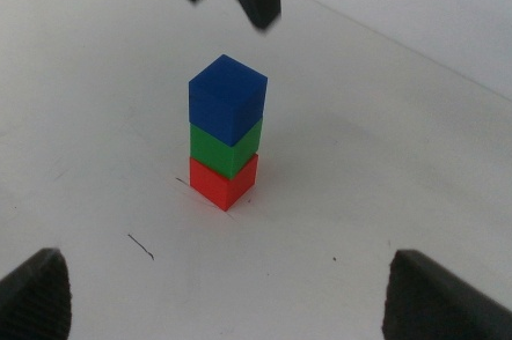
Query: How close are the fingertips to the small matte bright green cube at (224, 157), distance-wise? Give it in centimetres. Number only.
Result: 37.4
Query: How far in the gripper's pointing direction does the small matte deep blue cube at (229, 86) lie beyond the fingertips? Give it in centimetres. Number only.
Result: 34.1
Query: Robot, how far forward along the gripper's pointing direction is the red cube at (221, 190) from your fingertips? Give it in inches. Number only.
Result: 14.9
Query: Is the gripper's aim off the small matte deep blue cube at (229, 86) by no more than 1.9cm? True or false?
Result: false
